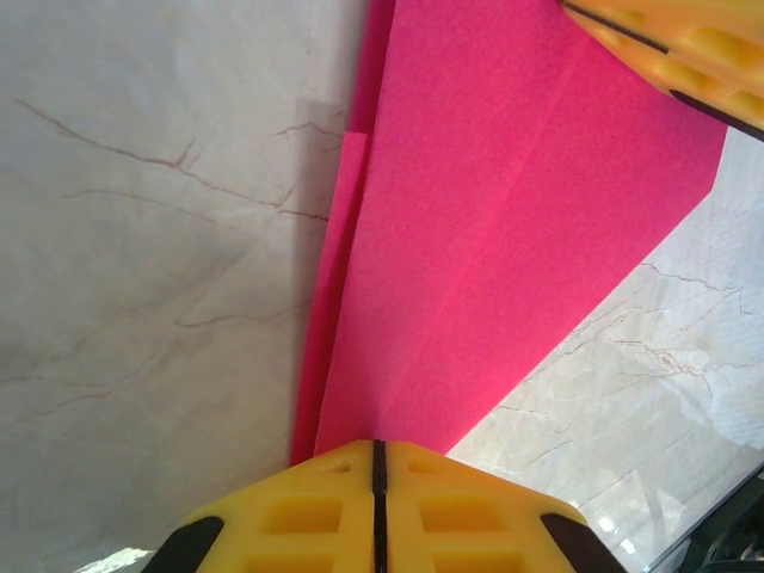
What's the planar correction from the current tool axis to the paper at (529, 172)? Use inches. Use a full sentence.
Aligning the claw with the paper at (529, 172) in the end effector's frame takes 1.2 in right and 2.1 in up.
